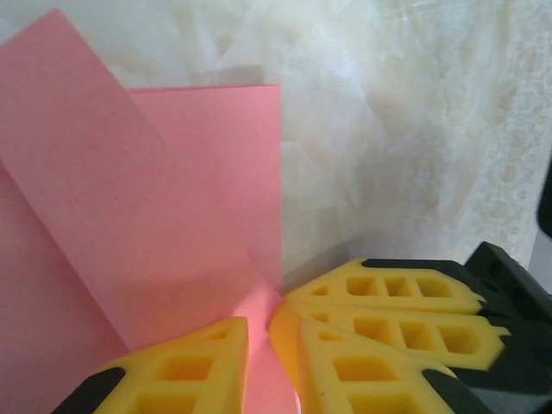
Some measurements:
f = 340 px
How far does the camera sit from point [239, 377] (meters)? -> 0.075 m.
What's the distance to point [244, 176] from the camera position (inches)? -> Its depth is about 3.8 in.
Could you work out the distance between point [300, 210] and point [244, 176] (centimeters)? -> Roughly 3.0 cm.
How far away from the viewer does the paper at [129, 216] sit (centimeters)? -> Depth: 7.1 cm.
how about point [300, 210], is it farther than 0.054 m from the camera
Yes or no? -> Yes.
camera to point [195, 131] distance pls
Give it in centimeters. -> About 8.2 cm.
